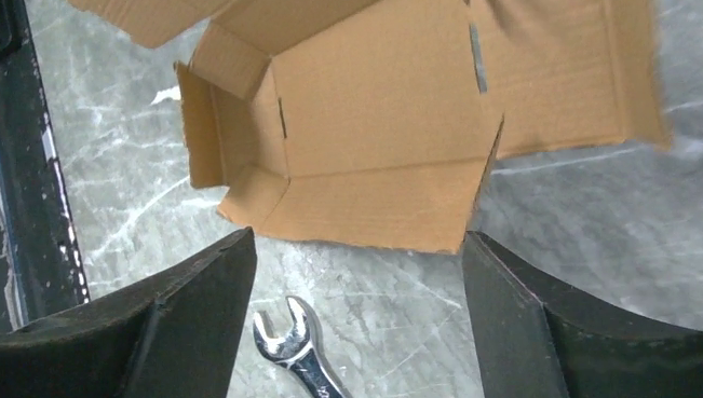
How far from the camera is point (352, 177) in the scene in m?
0.292

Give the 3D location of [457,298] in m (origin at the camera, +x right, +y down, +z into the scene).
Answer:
(0.067, 0.062, 0.294)

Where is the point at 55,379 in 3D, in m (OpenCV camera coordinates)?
(-0.037, 0.022, 0.060)

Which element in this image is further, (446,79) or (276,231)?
(276,231)

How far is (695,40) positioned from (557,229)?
146 mm

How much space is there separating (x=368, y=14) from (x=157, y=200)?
0.755ft

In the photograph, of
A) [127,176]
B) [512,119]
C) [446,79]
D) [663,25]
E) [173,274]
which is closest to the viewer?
[173,274]

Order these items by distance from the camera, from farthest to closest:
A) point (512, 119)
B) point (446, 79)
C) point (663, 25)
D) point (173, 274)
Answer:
1. point (663, 25)
2. point (446, 79)
3. point (512, 119)
4. point (173, 274)

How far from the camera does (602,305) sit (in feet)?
0.276

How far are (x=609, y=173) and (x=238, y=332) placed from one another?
0.797ft

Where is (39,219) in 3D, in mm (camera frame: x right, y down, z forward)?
(-270, 17, 418)

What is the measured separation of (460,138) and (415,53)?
53mm

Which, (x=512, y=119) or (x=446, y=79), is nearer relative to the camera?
(x=512, y=119)

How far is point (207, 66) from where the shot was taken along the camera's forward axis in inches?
12.72

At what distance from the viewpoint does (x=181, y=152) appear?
38.4 centimetres

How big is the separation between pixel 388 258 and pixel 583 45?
185mm

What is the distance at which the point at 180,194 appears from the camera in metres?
0.376

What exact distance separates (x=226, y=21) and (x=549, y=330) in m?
0.289

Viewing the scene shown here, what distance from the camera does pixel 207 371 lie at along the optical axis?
0.112 m

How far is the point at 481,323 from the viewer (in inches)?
4.81

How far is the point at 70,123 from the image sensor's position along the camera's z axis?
43.0cm

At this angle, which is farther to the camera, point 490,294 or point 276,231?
point 276,231

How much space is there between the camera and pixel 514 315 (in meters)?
0.093
